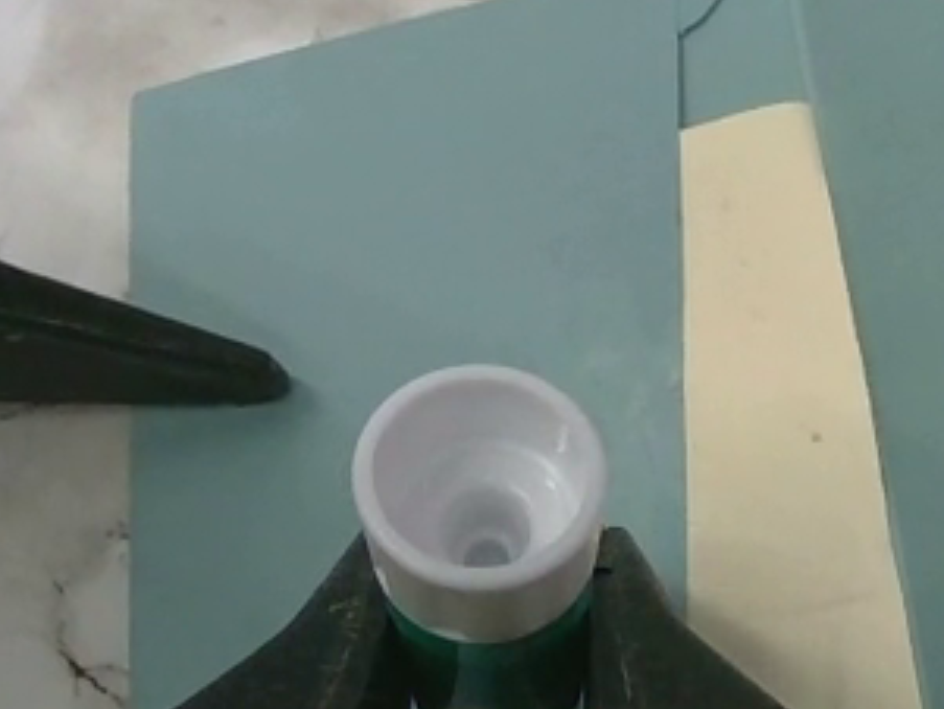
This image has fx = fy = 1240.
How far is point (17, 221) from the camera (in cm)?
20.9
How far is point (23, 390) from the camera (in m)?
0.180
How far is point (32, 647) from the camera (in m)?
0.185
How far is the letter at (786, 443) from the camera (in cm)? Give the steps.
Actual span ≈ 2.5 cm
Edge pixels: (688, 461), (873, 429)
Span in the image = √((873 - 688)² + (461 - 429)²) = 188 px
Distance from the camera = focal length × actual span / span in the image = 1240 × 2.5 / 188 = 16.5 cm
